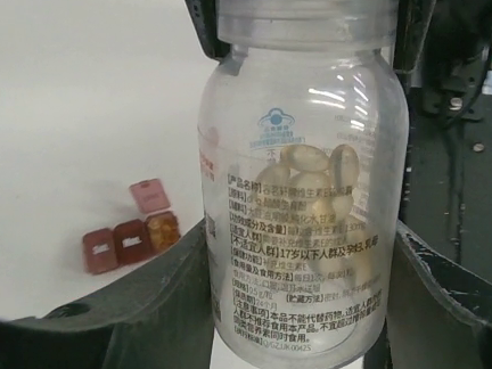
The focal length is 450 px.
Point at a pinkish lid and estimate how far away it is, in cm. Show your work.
Pixel: (147, 194)
Edges: (136, 202), (165, 190)
Span in the image = sqrt((165 - 136)^2 + (202 - 190)^2) = 31 px
True span ≈ 2.8 cm
Depth = focal length * true span / span in the image = 450 * 2.8 / 31 = 40.6 cm
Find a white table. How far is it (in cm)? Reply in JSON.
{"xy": [43, 67], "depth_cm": 47.2}
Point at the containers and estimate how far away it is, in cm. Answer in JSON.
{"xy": [130, 238], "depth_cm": 40.9}
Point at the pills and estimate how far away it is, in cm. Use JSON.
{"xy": [313, 181], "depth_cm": 9.2}
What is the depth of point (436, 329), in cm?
7.7
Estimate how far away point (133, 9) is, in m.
0.501
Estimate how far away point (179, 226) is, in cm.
43.7
